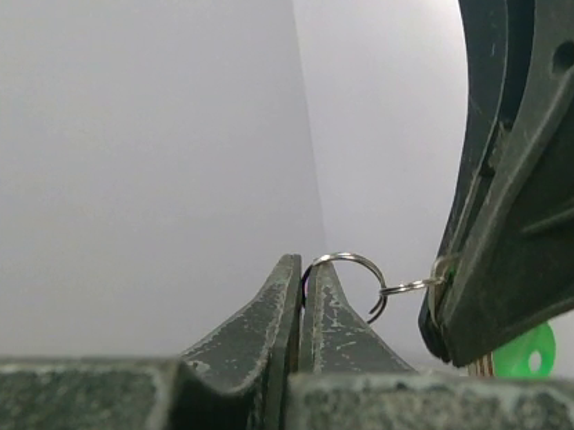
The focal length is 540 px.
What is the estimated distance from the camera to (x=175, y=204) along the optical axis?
0.78 m

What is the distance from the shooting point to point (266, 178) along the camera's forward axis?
2.964 ft

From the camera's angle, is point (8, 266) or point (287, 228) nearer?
point (8, 266)

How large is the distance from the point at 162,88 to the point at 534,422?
2.550 ft

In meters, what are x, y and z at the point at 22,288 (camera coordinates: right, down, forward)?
(-0.298, 0.083, 0.635)

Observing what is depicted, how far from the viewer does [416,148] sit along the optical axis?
84.2 centimetres

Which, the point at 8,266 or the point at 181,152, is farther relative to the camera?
the point at 181,152

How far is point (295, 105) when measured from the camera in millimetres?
948

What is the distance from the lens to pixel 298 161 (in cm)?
95.2

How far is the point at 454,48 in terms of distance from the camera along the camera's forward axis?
2.511 feet

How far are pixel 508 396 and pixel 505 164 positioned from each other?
11.4 centimetres

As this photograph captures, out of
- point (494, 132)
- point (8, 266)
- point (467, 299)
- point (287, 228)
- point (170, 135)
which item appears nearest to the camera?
point (467, 299)

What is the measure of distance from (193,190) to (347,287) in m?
0.36

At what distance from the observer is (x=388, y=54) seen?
2.756ft

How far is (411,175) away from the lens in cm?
85.7

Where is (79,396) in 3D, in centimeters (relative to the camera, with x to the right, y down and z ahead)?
(-1.3, 1.1, 3.4)
